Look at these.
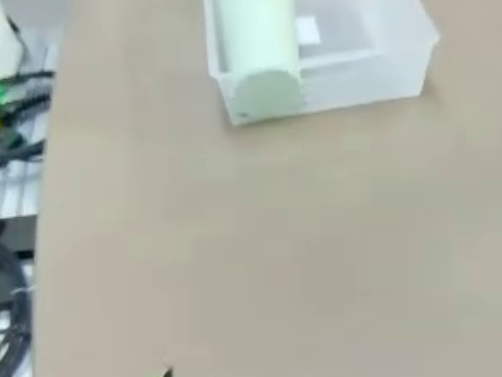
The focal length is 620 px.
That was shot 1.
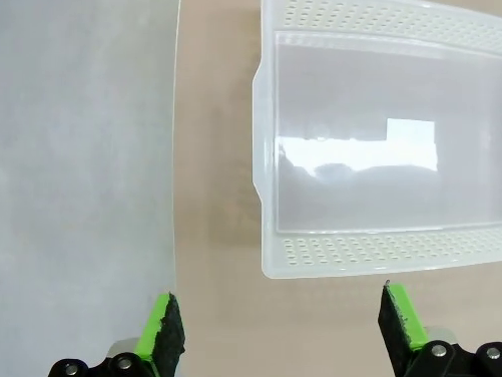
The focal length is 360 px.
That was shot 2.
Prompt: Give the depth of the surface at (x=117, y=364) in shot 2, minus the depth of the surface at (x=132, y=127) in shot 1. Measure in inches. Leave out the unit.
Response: -20.9

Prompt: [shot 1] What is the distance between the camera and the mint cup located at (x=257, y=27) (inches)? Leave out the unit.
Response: 22.1

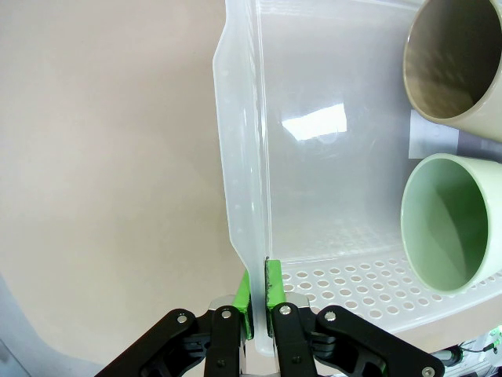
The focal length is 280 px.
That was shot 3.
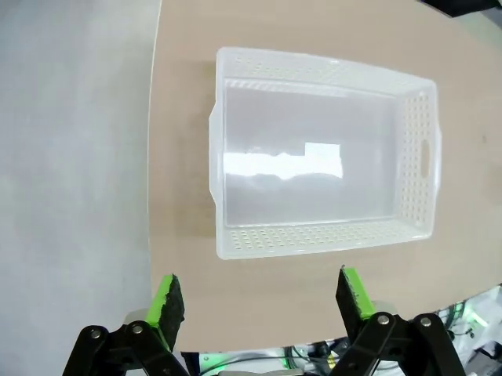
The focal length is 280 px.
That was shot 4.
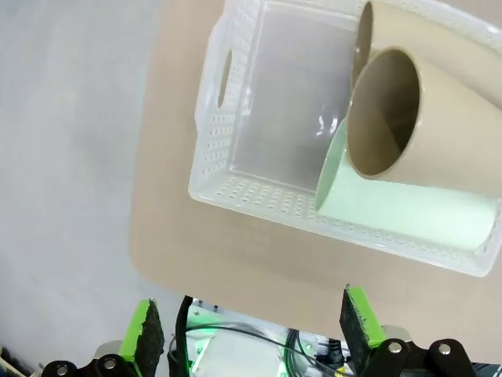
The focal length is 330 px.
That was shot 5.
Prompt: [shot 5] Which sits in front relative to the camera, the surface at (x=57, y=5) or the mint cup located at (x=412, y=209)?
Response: mint cup located at (x=412, y=209)

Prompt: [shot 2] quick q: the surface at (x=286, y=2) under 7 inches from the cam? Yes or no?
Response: No.

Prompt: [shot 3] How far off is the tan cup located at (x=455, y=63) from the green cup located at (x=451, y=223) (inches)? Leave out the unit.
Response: 4.4

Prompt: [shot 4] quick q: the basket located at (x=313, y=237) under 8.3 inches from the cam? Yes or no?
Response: No.

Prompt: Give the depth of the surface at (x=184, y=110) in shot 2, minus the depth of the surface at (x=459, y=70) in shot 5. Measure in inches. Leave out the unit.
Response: 4.2

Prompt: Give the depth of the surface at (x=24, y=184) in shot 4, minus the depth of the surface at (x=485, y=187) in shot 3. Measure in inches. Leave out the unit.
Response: 35.7

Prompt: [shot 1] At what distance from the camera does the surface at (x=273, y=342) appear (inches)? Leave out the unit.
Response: 16.8

